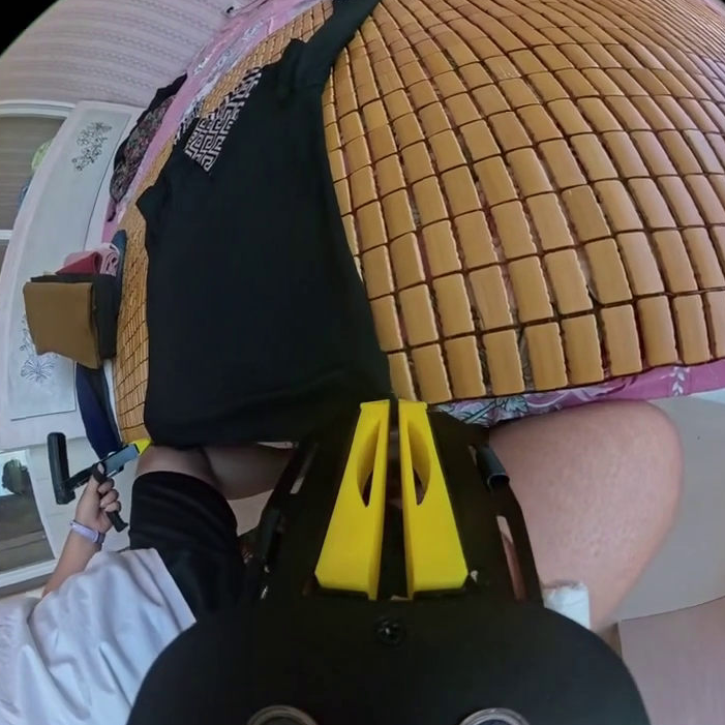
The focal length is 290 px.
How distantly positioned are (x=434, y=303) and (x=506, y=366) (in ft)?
0.19

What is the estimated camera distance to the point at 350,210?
0.21m

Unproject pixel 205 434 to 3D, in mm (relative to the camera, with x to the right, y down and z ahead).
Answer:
(-198, 84, 327)

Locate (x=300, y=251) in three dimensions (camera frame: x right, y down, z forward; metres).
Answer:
(-0.052, -0.092, 0.234)

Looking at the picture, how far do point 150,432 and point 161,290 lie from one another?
9.15 inches

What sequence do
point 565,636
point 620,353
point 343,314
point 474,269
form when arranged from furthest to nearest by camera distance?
1. point 343,314
2. point 474,269
3. point 620,353
4. point 565,636

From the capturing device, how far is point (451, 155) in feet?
0.55

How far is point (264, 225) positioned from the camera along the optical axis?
0.862 ft

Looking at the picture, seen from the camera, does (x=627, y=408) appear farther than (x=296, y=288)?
No

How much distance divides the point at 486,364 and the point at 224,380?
250 millimetres

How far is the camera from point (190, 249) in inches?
13.48

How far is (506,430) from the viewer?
0.17m

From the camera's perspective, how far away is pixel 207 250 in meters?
0.32

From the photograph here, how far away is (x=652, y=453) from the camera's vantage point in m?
0.10

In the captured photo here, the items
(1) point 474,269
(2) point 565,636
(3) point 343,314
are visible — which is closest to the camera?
(2) point 565,636

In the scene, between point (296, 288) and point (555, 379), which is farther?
point (296, 288)

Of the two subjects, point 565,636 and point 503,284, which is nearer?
point 565,636

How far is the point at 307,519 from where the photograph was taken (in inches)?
2.64

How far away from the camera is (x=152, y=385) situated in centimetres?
39.6

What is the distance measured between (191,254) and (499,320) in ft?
1.23

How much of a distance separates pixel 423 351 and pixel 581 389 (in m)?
0.10

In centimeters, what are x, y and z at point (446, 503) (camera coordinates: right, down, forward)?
(2.2, 3.7, 6.8)

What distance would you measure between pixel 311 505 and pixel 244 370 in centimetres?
22.2
